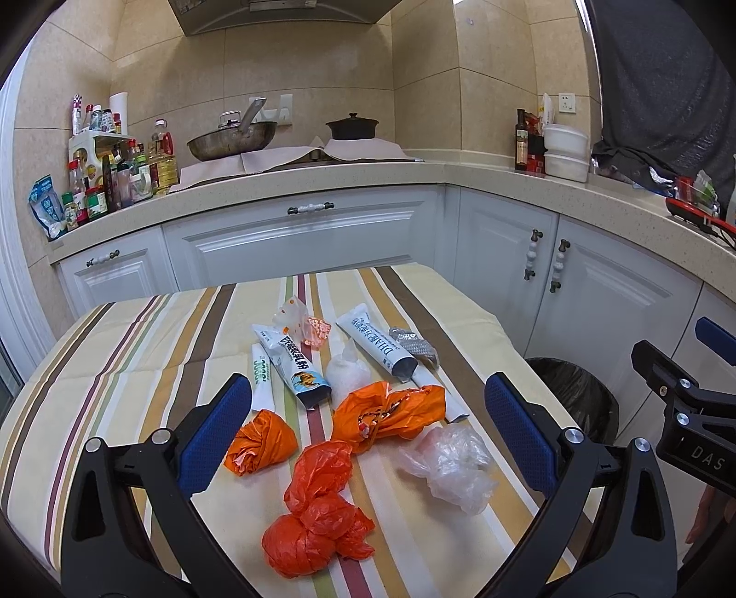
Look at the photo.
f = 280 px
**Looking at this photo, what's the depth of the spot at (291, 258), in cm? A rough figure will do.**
about 72 centimetres

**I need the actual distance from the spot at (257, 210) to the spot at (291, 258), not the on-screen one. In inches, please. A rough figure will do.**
about 6 inches

